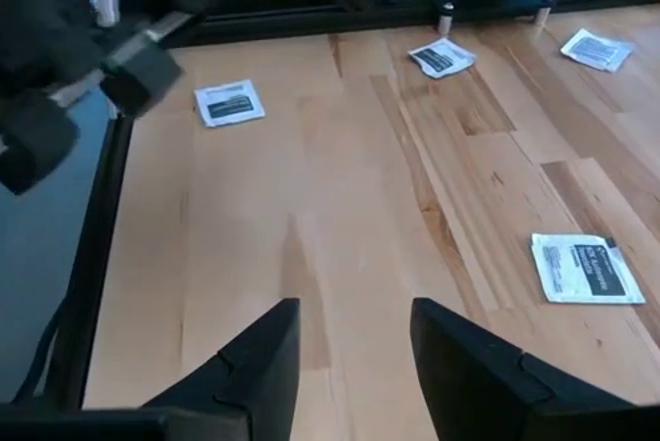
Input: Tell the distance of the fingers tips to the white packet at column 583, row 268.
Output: 22.0 cm.
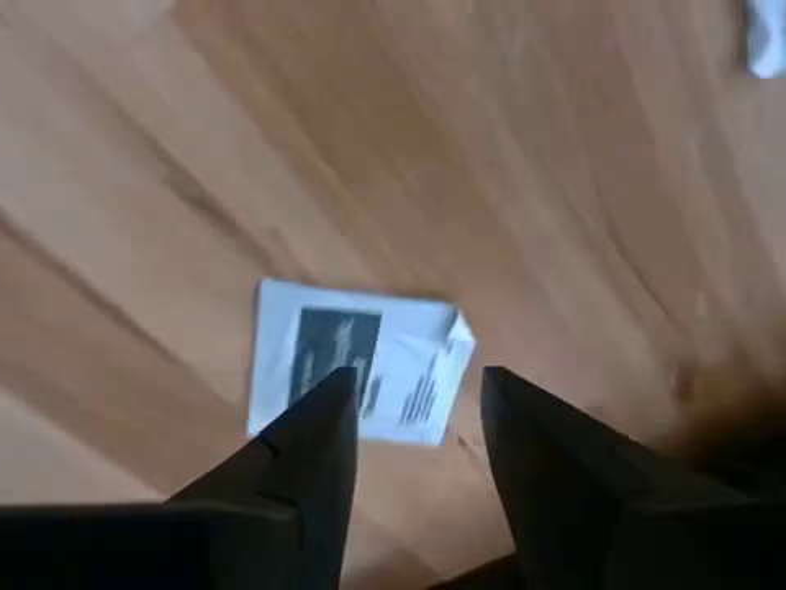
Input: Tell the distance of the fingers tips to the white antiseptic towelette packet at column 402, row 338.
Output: 3.2 cm.
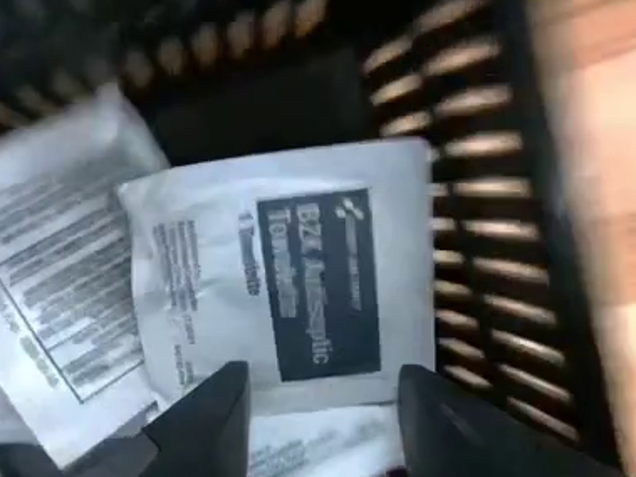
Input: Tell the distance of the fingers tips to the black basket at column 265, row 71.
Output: 7.3 cm.
